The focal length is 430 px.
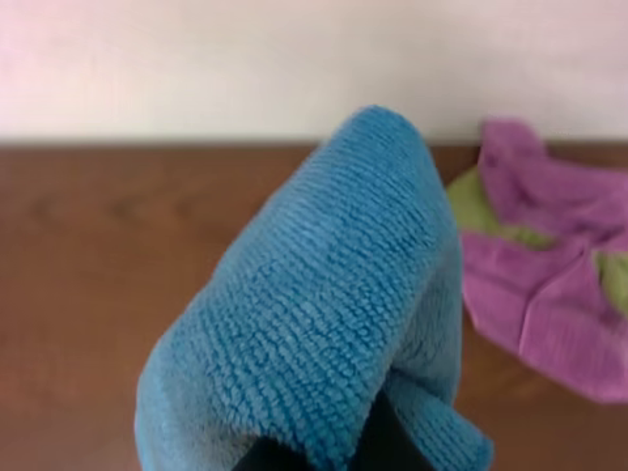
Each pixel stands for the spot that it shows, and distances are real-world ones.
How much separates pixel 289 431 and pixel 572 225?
0.532 m

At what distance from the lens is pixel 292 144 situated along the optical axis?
24.72 inches

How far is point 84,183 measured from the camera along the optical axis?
616 millimetres

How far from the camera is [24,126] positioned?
2.024 ft

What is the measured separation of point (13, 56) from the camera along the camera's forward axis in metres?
0.506

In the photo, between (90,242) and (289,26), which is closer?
(289,26)

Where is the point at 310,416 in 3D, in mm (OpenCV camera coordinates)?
(0, 28, 65)

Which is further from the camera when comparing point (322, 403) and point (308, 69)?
point (308, 69)

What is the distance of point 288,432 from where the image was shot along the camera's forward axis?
62 mm

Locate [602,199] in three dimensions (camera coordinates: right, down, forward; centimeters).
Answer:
(34.4, -4.3, 49.2)

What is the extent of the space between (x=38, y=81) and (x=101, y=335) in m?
0.329

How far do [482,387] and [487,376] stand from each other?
0.015m

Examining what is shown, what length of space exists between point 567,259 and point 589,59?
239mm

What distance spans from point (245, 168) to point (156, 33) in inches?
8.12

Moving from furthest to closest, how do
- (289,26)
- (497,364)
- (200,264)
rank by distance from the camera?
1. (200,264)
2. (497,364)
3. (289,26)

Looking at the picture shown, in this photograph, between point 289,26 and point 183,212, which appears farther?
point 183,212

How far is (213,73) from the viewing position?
1.709 feet

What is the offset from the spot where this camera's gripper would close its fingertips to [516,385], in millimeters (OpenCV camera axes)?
(232, 140, 390)

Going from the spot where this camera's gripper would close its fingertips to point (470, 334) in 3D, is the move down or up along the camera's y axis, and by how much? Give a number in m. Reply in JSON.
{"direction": "down", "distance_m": 0.085}

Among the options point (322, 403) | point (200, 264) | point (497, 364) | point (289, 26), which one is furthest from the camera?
point (200, 264)

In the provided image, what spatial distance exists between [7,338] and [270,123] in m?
0.432

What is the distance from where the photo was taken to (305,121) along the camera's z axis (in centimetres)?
59.3

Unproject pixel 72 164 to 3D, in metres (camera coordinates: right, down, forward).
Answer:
(-0.354, -0.105, 0.631)

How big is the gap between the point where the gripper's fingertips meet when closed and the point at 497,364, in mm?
469

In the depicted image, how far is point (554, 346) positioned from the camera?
468 mm

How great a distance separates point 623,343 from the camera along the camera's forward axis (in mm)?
421

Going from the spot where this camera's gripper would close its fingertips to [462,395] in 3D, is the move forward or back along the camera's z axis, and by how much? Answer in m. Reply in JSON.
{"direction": "forward", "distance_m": 0.388}
